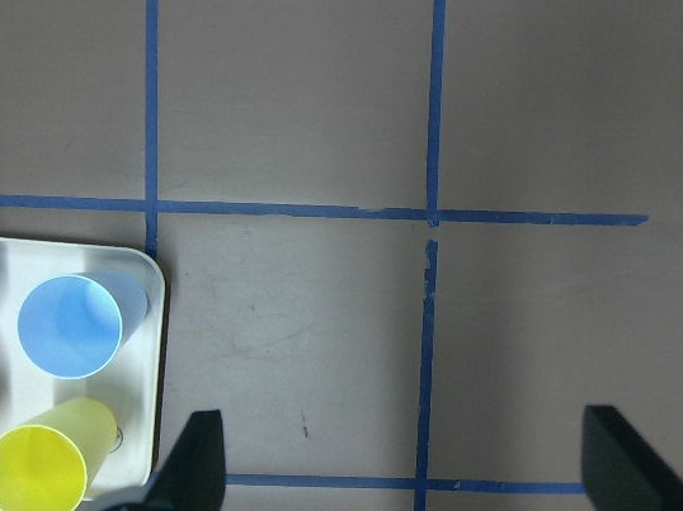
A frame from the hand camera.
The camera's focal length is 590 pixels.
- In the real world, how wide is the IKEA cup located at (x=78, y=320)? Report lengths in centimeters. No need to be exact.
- My estimate is 8 cm.
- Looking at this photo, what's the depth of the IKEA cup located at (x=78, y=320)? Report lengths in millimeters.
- About 453 mm.
